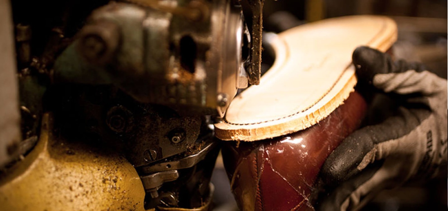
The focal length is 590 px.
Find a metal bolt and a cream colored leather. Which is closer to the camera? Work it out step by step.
Metal bolt: at (99, 42), depth: about 42.6 cm
Cream colored leather: at (304, 77), depth: about 59.0 cm
Compare the depths: 42.6 < 59.0
Closer to the camera: metal bolt
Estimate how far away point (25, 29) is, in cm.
46.4
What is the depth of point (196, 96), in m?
0.445
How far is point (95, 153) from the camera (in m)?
0.495
